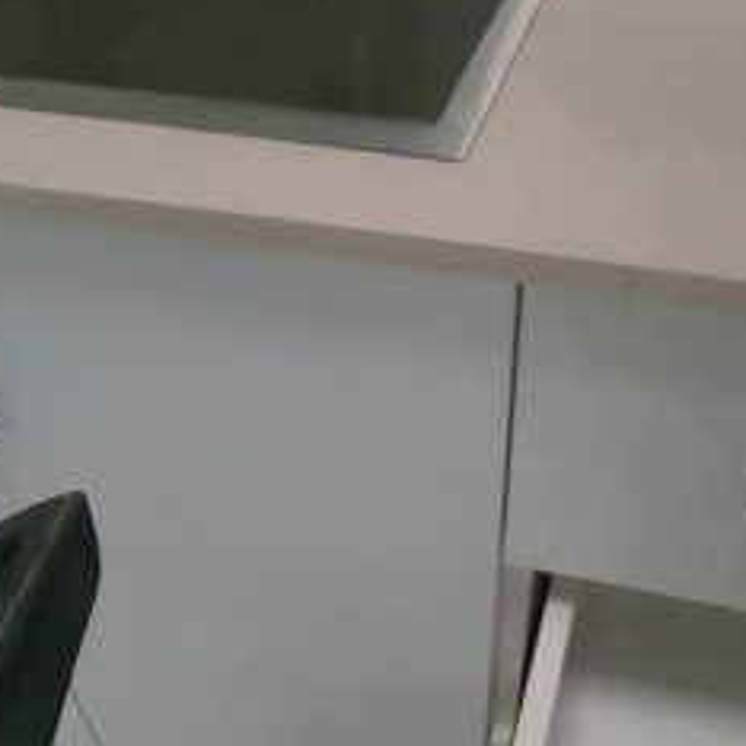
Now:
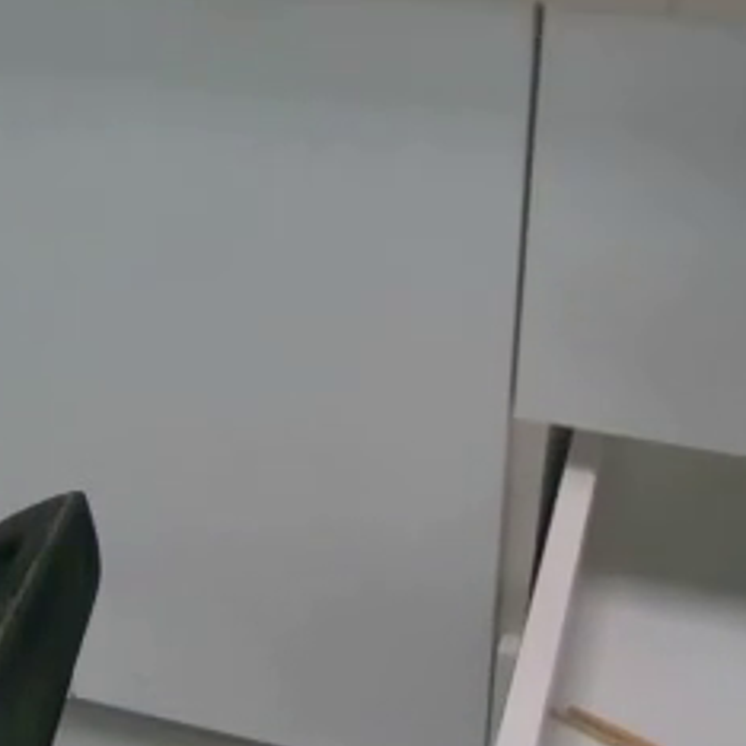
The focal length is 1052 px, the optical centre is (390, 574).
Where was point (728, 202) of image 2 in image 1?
[682, 421]
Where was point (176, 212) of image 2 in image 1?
[218, 400]
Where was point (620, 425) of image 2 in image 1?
[595, 573]
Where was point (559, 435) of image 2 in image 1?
[541, 577]
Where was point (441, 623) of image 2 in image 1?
[439, 717]
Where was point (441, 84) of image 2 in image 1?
[445, 326]
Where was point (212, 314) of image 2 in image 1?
[245, 475]
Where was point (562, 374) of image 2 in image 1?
[545, 535]
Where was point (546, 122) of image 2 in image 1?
[532, 357]
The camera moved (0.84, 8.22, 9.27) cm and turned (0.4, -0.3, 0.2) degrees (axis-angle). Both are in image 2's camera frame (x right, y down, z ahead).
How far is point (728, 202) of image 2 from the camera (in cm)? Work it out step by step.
Match in image 1: (682, 421)
Lens distortion: small
With the camera's turn undone = (682, 421) rotated by (-0.4, 0.3, -0.2) degrees = (687, 427)
Shift in y = 427 − 202 = 225 px
Pixels from centre = 427 − 574 = -147 px
Depth = (focal length × move down − pixels from centre × move ahead) ÷ shift = (1052 × 8.22 − (-147) × 9.27) ÷ 225 = (8647.44 − (-1362.69)) ÷ 225 = 10010.13 ÷ 225 = 44.5 cm
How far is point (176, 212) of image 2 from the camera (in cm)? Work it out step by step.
Match in image 1: (218, 400)
Lens distortion: small
With the camera's turn undone = (218, 400) rotated by (-0.4, 0.3, -0.2) degrees = (223, 408)
Shift in y = 408 − 212 = 196 px
Pixels from centre = 408 − 574 = -166 px
Depth = (focal length × move down − pixels from centre × move ahead) ÷ shift = (1052 × 8.22 − (-166) × 9.27) ÷ 196 = (8647.44 − (-1538.82)) ÷ 196 = 10186.26 ÷ 196 = 52.0 cm
